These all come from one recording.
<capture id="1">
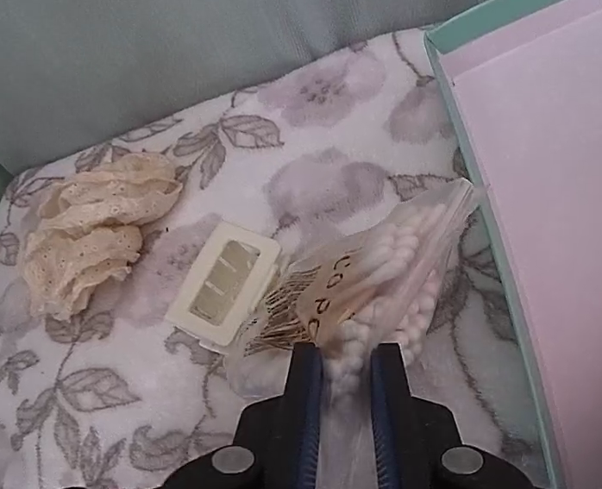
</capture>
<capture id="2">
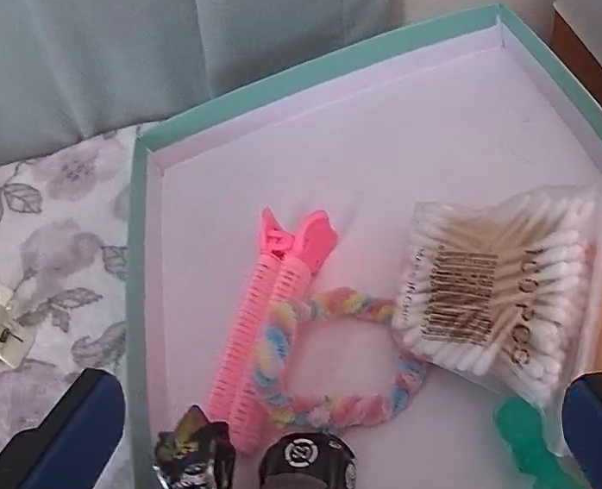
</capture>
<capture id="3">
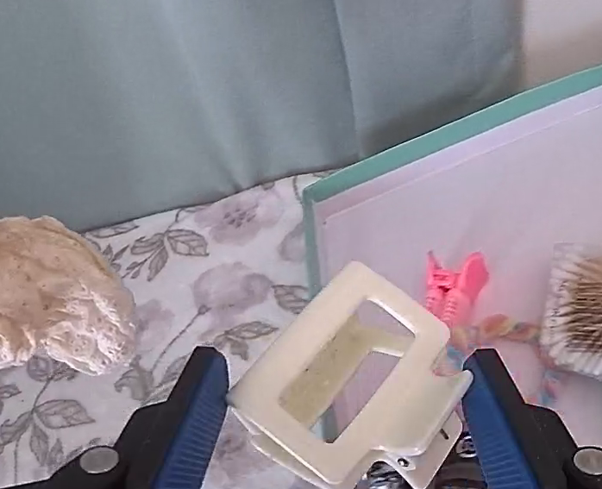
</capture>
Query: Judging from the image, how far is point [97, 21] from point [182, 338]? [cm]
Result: 22.9
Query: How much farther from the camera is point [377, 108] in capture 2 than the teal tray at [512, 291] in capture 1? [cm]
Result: 13.1
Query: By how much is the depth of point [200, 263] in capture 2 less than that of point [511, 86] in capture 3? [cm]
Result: 10.4
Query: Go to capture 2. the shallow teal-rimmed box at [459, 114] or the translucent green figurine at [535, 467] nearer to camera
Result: translucent green figurine
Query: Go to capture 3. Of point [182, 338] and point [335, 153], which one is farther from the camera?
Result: point [335, 153]
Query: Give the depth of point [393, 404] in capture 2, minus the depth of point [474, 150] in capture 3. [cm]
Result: -14.7
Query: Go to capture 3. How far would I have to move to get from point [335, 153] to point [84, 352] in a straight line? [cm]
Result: 28.5
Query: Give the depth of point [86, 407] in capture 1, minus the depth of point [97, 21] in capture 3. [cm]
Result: -7.7
